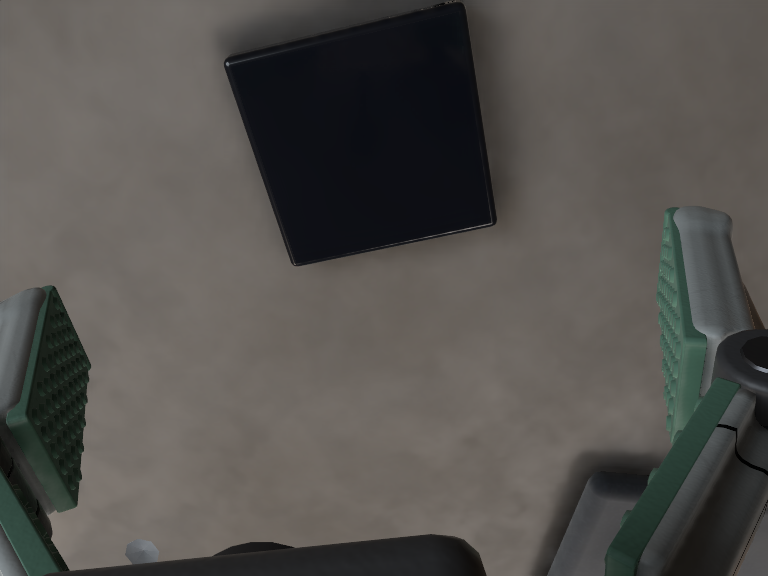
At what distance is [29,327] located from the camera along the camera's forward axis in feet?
0.45

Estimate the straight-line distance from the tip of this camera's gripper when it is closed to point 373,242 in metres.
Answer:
0.12

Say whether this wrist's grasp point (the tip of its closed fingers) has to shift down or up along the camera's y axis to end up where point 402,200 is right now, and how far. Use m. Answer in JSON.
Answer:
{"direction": "up", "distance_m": 0.036}

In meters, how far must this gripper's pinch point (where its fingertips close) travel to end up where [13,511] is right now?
0.09

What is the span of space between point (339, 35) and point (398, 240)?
85mm

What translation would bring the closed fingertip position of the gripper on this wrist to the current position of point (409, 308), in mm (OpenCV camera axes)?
(17, 9, 152)

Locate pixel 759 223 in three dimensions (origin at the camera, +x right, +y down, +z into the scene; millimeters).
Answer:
(164, -28, 290)

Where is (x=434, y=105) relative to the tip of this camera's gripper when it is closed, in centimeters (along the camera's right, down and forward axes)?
(2.5, -6.9, 9.2)

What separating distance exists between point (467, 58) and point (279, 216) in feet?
0.32

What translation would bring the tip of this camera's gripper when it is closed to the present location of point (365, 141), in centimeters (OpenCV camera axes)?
(-0.2, -5.7, 9.9)

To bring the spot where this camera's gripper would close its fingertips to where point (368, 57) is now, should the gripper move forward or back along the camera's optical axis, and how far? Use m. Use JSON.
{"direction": "forward", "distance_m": 0.083}

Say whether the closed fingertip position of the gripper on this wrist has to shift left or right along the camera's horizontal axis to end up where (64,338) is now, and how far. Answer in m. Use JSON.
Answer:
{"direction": "left", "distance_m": 0.066}

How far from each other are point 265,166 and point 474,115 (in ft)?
0.27

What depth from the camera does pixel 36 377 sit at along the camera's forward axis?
125 mm

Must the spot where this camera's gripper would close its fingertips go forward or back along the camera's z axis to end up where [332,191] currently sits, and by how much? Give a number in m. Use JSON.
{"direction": "forward", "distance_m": 0.110}

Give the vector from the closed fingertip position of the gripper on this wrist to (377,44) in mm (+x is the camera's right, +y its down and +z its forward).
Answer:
(3, -88, 80)

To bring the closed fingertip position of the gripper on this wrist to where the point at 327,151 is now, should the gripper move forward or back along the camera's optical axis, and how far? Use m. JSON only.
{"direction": "forward", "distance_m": 0.101}

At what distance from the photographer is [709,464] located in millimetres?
87

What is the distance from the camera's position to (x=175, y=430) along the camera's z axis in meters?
0.35

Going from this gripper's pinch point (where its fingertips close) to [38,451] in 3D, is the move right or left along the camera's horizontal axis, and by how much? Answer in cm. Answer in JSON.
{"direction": "left", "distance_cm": 5.6}
